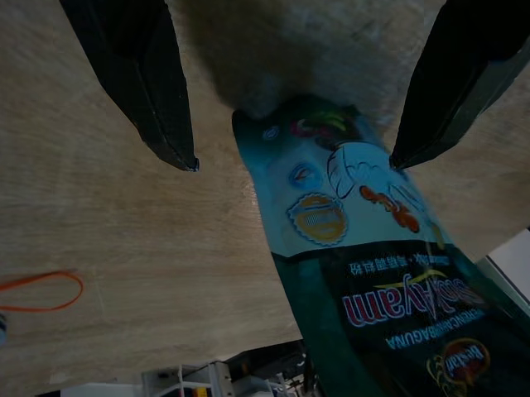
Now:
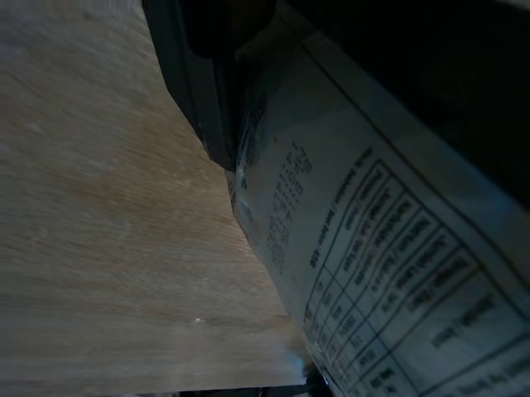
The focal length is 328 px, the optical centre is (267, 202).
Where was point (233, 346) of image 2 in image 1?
hidden
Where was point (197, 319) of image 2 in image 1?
hidden
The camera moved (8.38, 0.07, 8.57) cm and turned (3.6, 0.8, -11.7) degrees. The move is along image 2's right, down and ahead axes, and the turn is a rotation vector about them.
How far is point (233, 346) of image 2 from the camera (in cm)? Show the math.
In image 1: hidden, so can't triangulate
Depth by eye ≈ 31.4 cm
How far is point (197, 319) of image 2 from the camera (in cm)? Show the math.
In image 1: hidden, so can't triangulate
Depth by eye ≈ 24.6 cm
